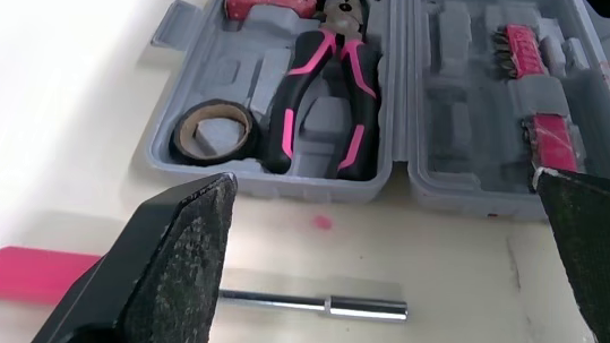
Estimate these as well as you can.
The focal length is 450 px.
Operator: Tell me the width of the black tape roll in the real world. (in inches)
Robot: 1.7
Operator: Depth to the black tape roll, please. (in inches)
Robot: 9.2
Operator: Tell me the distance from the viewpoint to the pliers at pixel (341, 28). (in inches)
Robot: 10.8
